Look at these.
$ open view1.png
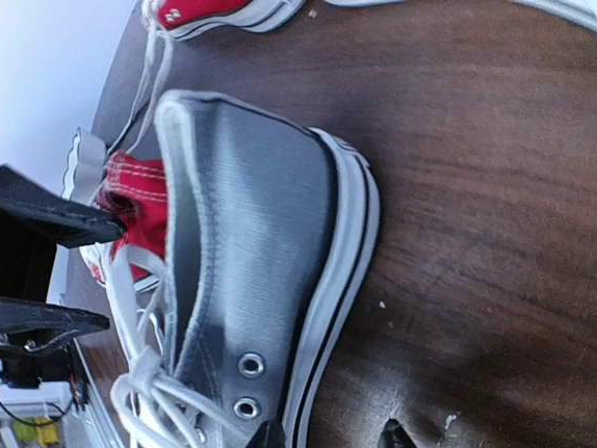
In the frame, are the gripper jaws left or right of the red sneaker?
right
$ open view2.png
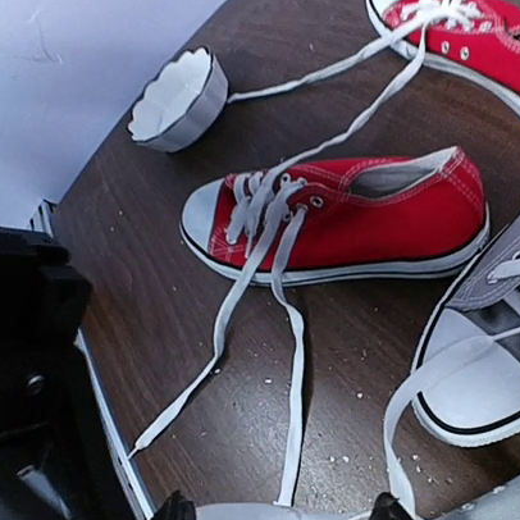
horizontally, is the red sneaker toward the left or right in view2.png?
right
